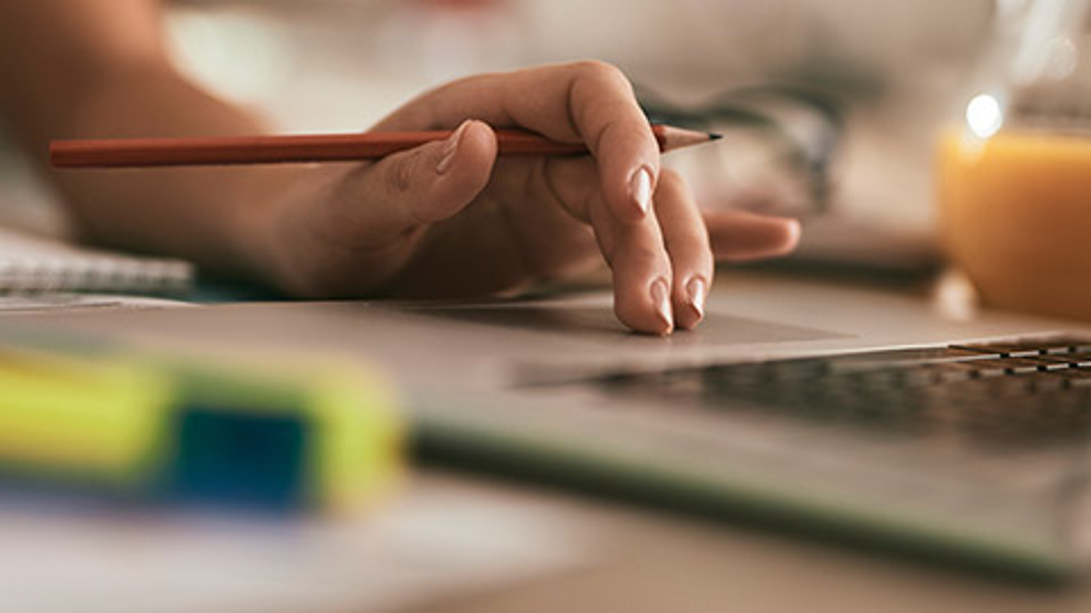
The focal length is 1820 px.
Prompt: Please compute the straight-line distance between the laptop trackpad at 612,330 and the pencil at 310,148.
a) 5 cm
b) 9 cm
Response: b

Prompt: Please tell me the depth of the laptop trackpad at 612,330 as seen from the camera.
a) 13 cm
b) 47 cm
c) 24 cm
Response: b

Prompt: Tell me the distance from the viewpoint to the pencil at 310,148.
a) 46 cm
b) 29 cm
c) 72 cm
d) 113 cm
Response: a

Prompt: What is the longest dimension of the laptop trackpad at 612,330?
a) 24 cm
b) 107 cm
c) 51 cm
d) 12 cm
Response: d

